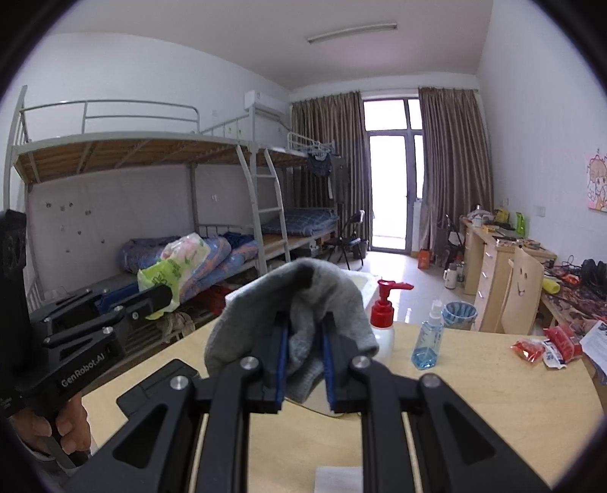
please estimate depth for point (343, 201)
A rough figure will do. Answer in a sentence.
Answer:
It's 3.5 m away.
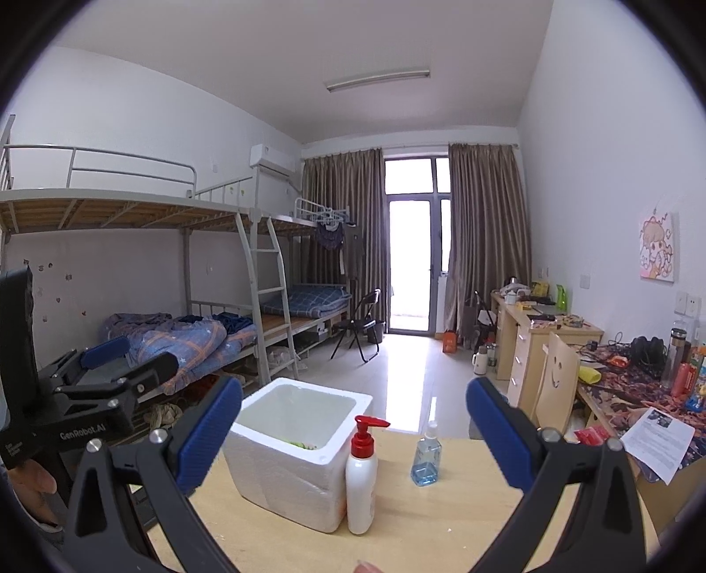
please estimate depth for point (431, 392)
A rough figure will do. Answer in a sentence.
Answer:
It's 2.1 m away.
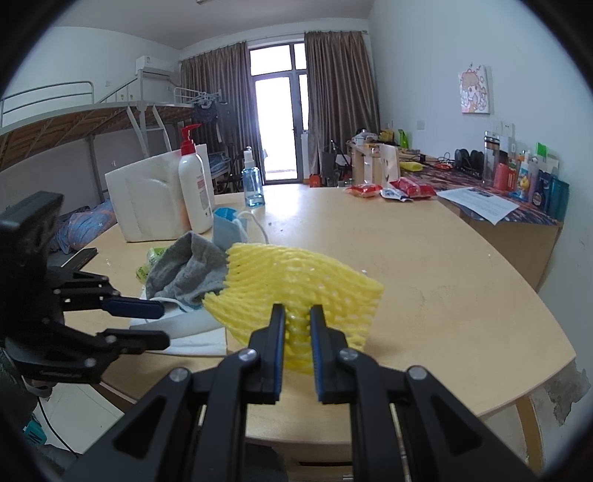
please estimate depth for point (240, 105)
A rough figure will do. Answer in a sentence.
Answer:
It's 3.1 m away.
